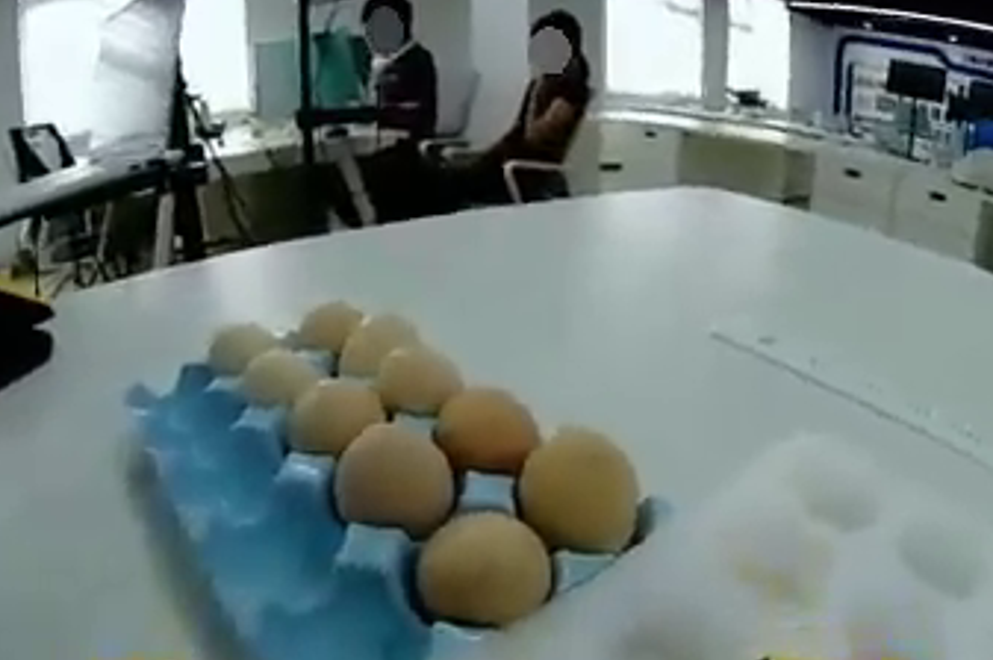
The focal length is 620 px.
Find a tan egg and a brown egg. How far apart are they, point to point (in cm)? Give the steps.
Tan egg: at (393, 481), depth ~ 20.2 cm
Brown egg: at (487, 576), depth ~ 17.0 cm
Offset in the image plane ~ 3.7 cm
Depth offset = 20.2 - 17.0 = 3.2 cm
Distance = sqrt(offset in the image plane**2 + depth offset**2) = sqrt(3.7**2 + 3.2**2) = 4.9 cm
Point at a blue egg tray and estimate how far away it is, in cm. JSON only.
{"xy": [310, 584], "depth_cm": 18.8}
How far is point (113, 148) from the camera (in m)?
0.758
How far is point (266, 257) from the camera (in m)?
0.643
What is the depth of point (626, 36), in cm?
511.5
